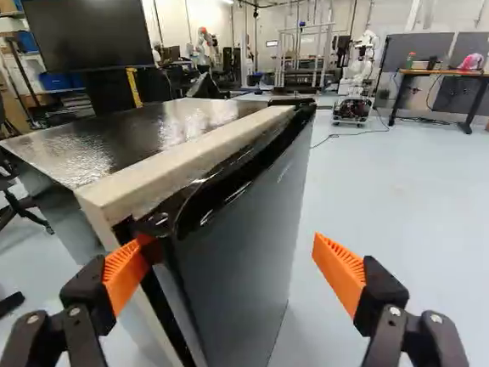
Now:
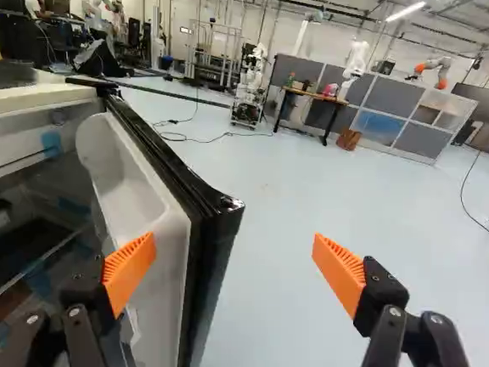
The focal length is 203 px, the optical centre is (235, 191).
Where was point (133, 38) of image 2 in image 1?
[227, 64]
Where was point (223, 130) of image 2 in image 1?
[326, 132]
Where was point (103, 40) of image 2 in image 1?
[207, 72]
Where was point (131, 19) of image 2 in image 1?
[224, 49]
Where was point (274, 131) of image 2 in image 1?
[390, 124]
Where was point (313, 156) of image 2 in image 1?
[452, 148]
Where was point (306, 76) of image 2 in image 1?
[430, 53]
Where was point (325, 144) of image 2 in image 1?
[469, 132]
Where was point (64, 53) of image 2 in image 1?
[179, 91]
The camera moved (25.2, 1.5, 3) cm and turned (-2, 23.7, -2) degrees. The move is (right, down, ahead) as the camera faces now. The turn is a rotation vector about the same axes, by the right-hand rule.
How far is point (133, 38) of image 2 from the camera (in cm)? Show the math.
In image 1: (227, 64)
Lens distortion: small
Corrected for the turn = (227, 64) rotated by (2, -23.7, 2) degrees = (140, 38)
Parallax in x = 140 - 133 = 7 px, too small to triangulate
Depth ≈ 643.0 cm
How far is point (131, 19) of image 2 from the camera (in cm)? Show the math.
In image 1: (224, 49)
Lens distortion: small
Corrected for the turn = (224, 49) rotated by (2, -23.7, 2) degrees = (137, 19)
Parallax in x = 137 - 131 = 6 px, too small to triangulate
Depth ≈ 619.0 cm
